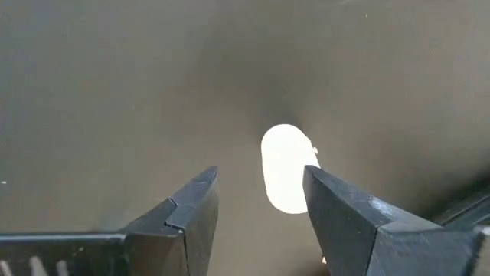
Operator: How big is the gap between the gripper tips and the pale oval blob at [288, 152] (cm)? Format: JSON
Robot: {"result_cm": 7.1}
